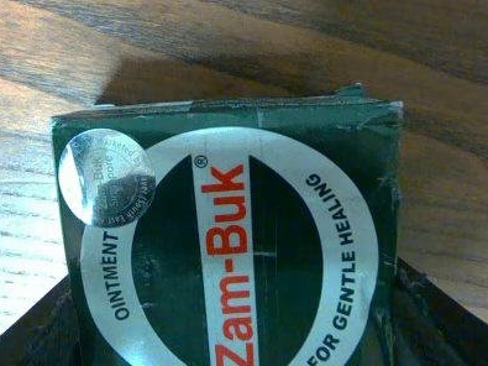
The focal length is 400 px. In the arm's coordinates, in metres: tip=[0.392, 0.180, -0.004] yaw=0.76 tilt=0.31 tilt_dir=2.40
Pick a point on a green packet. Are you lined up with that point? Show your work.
Green packet: at (230, 194)
Going straight down, the gripper lands at: (216, 288)
Gap right in the picture ≈ 0.003 m
Gap up in the picture ≈ 0.028 m
Picture right, in the arm's axes = (cos(yaw), sin(yaw)) = (cos(0.76), sin(0.76)) = (0.725, 0.689)
Picture up, in the arm's axes = (-sin(yaw), cos(yaw)) = (-0.689, 0.725)
Move = gap right · picture right + gap up · picture up = 0.003 · (0.725, 0.689) + 0.028 · (-0.689, 0.725) = (-0.017, 0.022) m
Goal = tip + move = (0.392, 0.180) + (-0.017, 0.022) = (0.375, 0.202) m
Distance to move = √((-0.017)² + 0.022²) = 0.028 m
Lined up (within 0.02 m)? 0.028 ≥ 0.02, so no
